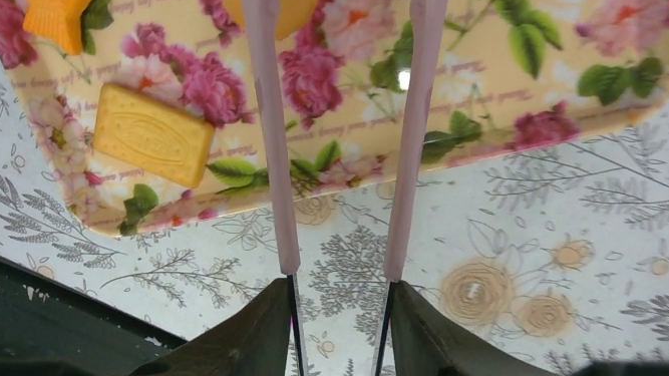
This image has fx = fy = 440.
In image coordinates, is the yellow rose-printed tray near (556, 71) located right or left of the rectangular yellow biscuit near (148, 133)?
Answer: right
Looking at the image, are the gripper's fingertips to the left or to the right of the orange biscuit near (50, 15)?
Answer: right
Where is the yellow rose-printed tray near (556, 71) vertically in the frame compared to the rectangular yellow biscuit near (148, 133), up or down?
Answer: up
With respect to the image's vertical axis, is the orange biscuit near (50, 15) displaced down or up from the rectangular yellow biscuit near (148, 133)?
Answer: up
